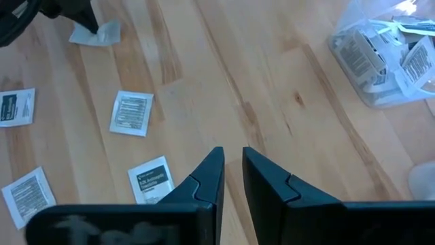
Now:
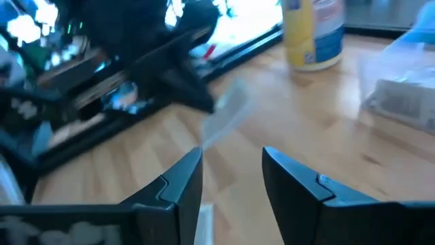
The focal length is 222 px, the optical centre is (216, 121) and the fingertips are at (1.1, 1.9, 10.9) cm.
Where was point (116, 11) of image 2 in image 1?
out of view
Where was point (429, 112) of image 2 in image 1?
[369, 77]
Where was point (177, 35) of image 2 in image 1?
out of view
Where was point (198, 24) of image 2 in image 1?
out of view
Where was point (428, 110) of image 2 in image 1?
[370, 76]
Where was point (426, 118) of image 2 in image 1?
[364, 79]
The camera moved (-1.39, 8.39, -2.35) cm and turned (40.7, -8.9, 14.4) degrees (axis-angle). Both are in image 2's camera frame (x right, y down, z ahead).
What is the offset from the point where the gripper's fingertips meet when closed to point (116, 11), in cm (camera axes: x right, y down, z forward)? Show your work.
Match in image 1: out of view, so can't triangulate
Depth by eye ≈ 19.2 cm
Right of the camera = (x - centre x) · depth / focal length = (116 - 216) · 19.2 / 222 = -8.6 cm
Down from the camera = (y - centre y) · depth / focal length = (11 - 121) · 19.2 / 222 = -9.5 cm
From the fingertips = (right, down, depth) - fingertips = (-8.6, -9.5, 19.2) - (1.1, 1.9, 10.9) = (-9.7, -11.4, 8.3) cm
Is that point where the fingertips would close? no
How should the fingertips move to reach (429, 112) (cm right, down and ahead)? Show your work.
Match in image 1: (369, 77)
Lens distortion: small
Without the rotation = (369, 77) rotated by (-40.7, 8.9, -14.4) degrees = (441, 197)
Shift in y = 197 - 112 = 85 px
Pixels from centre = 197 - 121 = 76 px
Depth = (focal length · move down - pixels from centre · move ahead) / shift = (222 · 8.39 - 76 · (-2.35)) / 85 = (1862.58 - (-178.6)) / 85 = 2041.18 / 85 = 24.0 cm
Right of the camera ≈ 23.4 cm
Down from the camera ≈ -0.9 cm
From the fingertips = (right, down, depth) - fingertips = (23.4, -0.9, 24.0) - (1.1, 1.9, 10.9) = (22.3, -2.8, 13.1) cm
Is that point where the fingertips would close? no
